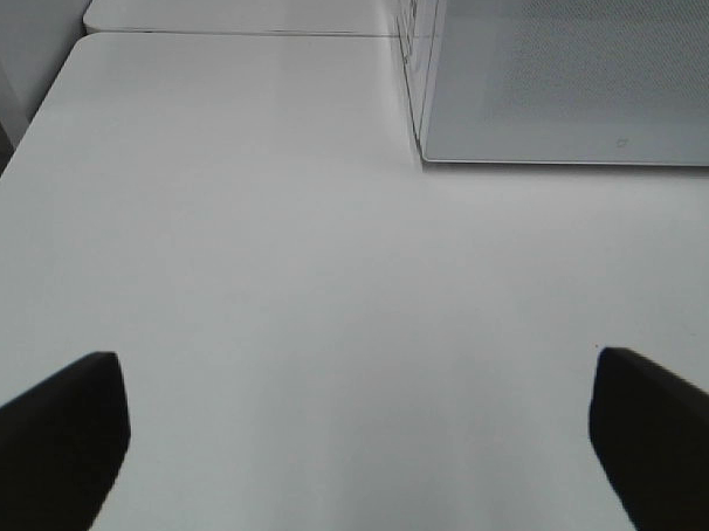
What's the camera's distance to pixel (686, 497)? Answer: Approx. 9.3 cm
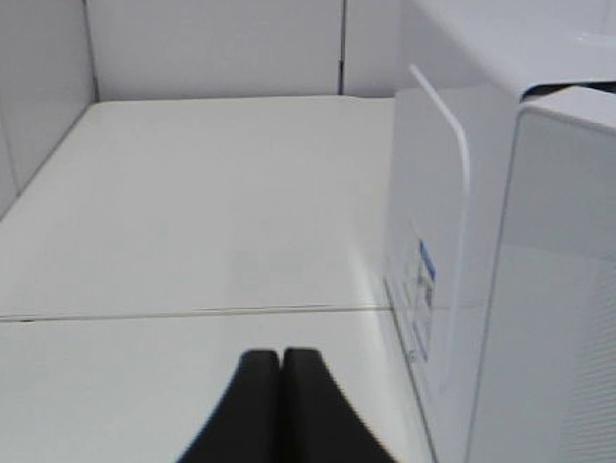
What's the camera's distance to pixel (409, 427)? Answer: Approx. 44.9 cm
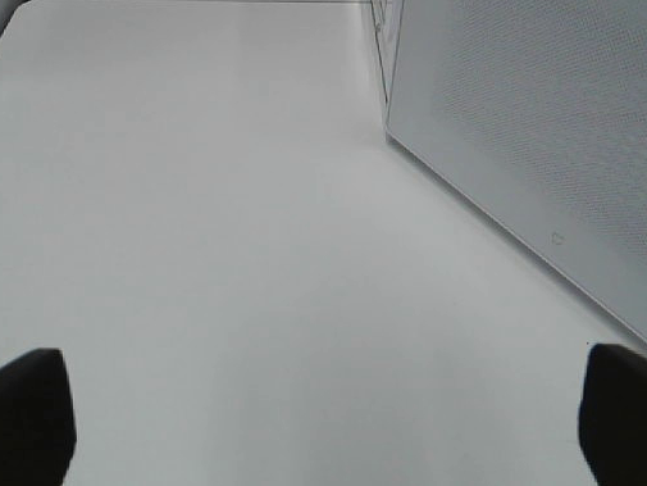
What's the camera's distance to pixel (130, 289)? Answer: Approx. 41.6 cm
